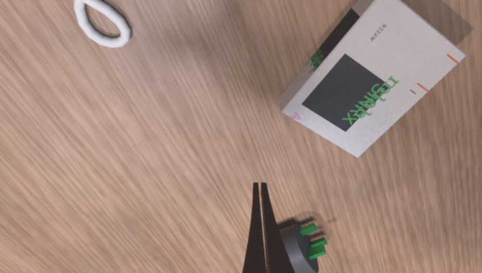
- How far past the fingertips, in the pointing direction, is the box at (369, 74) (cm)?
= 9.8
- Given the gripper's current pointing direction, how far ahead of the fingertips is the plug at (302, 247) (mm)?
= 92
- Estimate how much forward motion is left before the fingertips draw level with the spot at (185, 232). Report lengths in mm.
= 122
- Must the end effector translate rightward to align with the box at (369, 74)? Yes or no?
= yes
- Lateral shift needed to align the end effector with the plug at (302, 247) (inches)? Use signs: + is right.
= 1.8
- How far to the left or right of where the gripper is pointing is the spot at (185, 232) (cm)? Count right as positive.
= -5.9
